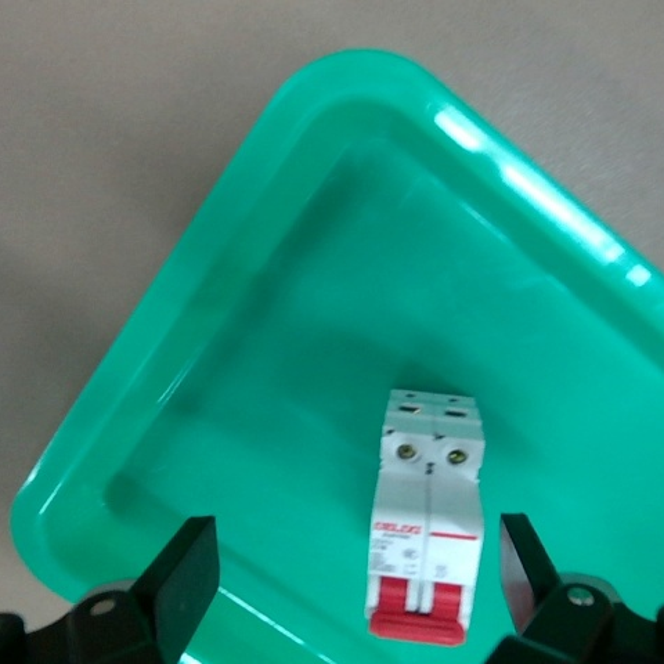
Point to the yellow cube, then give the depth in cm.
I can't see the yellow cube here.
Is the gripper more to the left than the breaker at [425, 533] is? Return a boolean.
true
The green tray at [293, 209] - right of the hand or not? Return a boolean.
false
